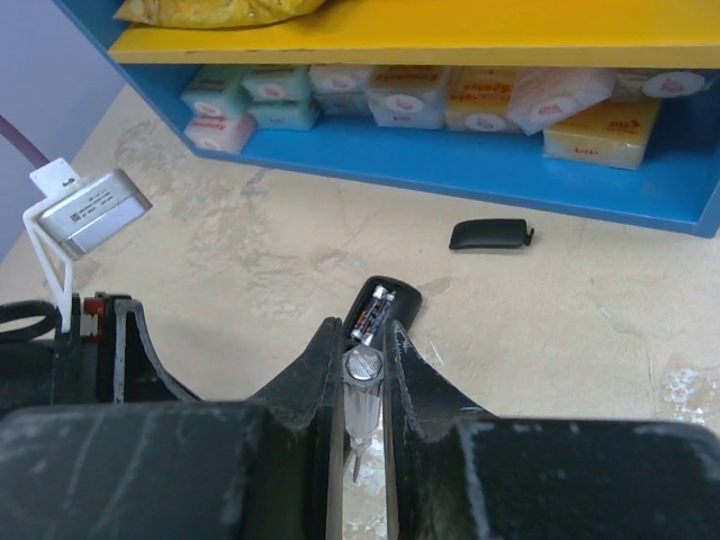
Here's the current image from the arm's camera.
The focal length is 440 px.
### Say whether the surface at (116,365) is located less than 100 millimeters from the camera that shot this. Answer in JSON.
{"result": false}

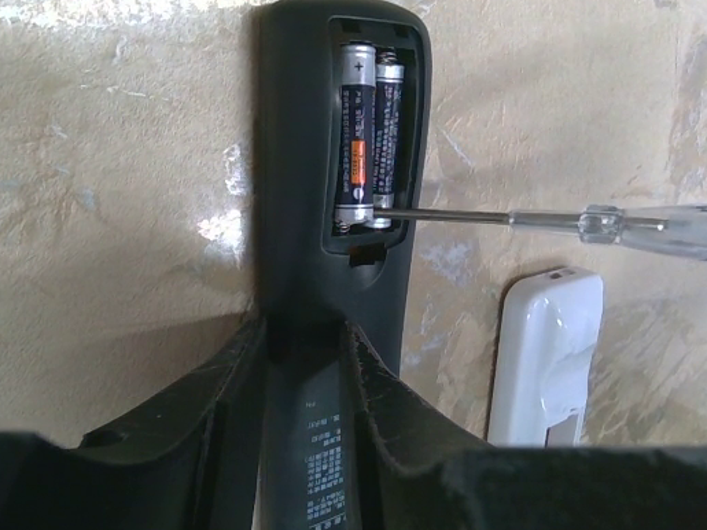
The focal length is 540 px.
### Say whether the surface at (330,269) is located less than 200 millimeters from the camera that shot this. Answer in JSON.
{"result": true}

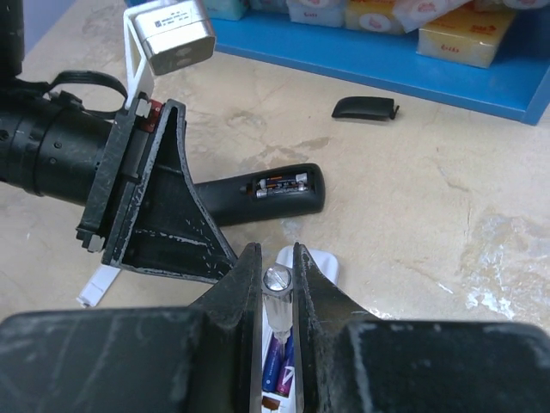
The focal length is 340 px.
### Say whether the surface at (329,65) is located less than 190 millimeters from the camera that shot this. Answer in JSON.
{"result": false}

